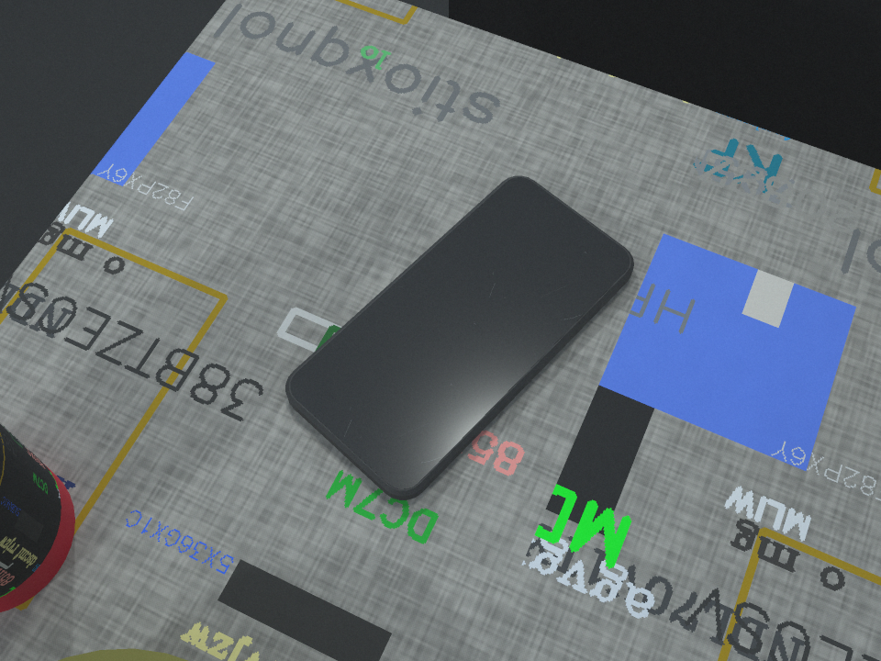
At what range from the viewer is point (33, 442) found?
1.188 ft

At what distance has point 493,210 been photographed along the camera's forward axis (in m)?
0.402

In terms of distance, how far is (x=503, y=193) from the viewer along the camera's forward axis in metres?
0.406

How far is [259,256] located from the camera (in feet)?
1.313

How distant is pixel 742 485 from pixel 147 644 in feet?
0.721

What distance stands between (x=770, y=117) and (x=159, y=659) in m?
0.657

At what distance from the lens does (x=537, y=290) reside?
0.384m

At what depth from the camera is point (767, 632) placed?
333mm

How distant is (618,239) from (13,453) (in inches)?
9.65

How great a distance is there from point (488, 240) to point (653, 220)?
73 mm

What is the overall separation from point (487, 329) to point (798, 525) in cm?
13.5

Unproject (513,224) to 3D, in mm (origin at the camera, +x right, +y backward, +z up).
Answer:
(30, -399, 44)

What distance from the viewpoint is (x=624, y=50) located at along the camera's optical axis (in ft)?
2.559

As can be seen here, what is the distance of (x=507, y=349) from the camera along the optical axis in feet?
1.222

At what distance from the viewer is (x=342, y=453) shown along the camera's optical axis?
0.358 m

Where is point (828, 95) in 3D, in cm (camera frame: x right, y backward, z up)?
(29.3, -72.9, 17.7)

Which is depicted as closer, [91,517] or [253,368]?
[91,517]

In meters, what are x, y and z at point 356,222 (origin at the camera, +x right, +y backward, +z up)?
(-0.036, -0.408, 0.046)

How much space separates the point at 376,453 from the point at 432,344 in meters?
0.049

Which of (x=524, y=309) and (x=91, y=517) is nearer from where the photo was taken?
(x=91, y=517)
